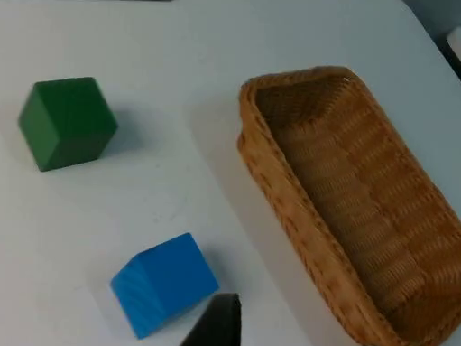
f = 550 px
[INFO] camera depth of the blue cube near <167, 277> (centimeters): 38.8
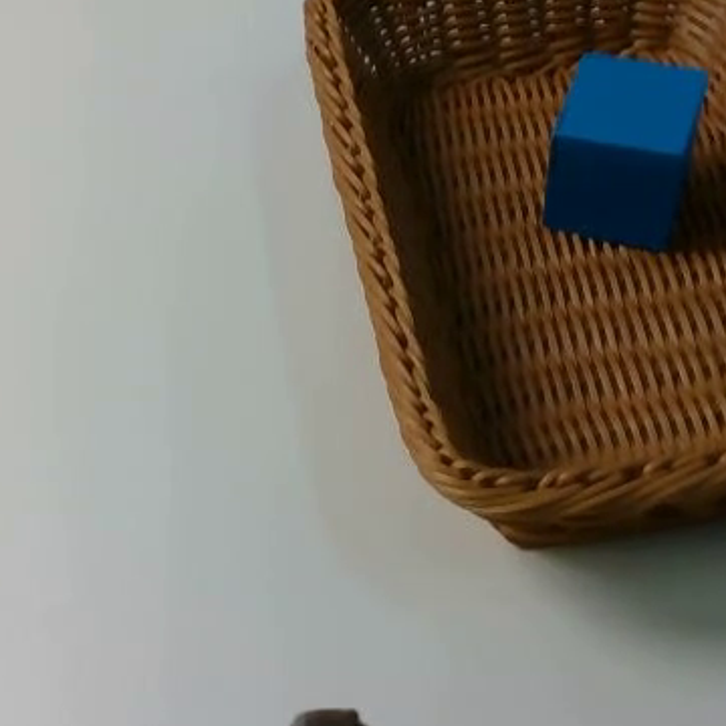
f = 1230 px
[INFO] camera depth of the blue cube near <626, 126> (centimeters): 46.5
